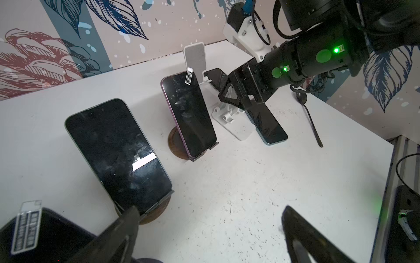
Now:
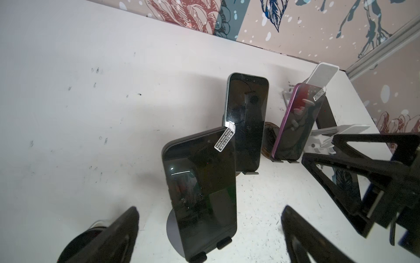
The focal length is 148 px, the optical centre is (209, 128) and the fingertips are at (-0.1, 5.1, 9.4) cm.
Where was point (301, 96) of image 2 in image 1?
[172, 88]
